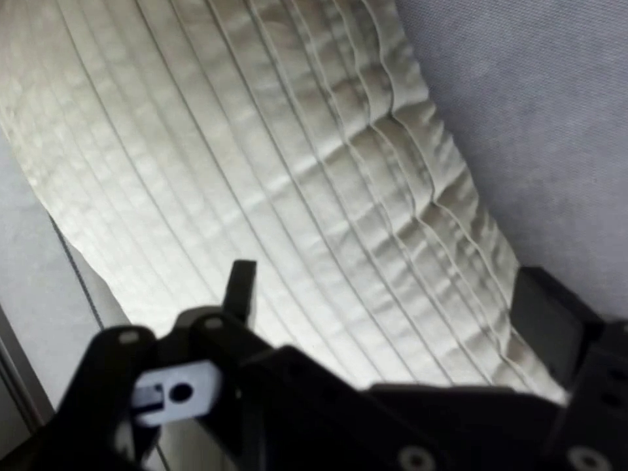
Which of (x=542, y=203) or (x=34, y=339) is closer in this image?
(x=542, y=203)

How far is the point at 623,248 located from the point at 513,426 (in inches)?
8.59

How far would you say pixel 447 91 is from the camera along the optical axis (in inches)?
10.68

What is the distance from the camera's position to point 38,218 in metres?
0.471

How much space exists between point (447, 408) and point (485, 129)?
213 mm

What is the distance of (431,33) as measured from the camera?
0.858 feet

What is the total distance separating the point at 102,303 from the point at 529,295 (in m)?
0.429

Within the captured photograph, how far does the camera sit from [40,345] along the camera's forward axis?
1.914ft

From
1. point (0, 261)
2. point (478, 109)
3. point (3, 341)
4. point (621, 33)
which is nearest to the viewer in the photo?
point (621, 33)

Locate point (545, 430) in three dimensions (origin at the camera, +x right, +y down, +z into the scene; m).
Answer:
(0.041, 0.035, 0.088)

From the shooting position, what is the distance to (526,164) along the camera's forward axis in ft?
0.882

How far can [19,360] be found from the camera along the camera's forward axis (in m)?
1.254

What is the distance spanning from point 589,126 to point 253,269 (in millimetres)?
195

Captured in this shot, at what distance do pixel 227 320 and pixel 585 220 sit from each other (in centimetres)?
22.7

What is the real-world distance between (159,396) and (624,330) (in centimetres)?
11.2

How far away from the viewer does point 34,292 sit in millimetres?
537

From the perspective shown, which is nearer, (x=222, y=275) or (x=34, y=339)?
(x=222, y=275)

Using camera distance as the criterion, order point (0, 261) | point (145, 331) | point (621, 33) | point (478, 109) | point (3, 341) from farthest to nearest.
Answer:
point (3, 341), point (0, 261), point (478, 109), point (621, 33), point (145, 331)

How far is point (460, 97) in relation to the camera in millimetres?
270

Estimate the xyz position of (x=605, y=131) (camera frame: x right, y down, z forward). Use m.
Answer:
(0.142, -0.051, 0.244)

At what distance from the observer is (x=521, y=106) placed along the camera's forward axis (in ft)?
0.844

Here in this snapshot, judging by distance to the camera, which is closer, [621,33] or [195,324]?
[195,324]

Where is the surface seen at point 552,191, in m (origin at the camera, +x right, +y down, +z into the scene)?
(0.129, -0.024, 0.269)
